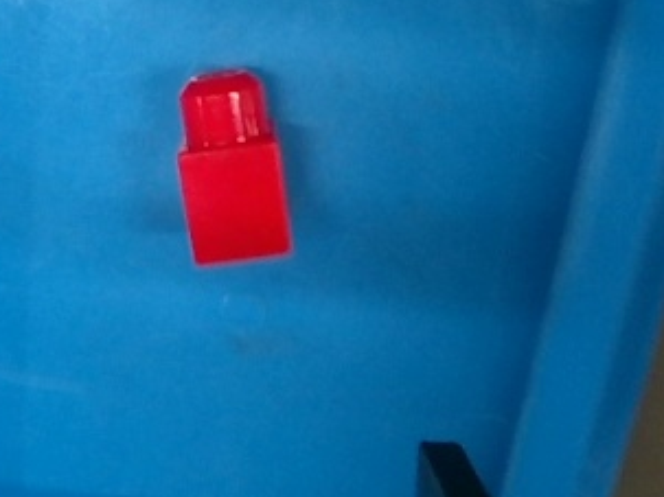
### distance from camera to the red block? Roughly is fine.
about 257 mm

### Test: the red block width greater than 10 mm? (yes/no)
yes

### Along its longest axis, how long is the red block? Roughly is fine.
about 60 mm

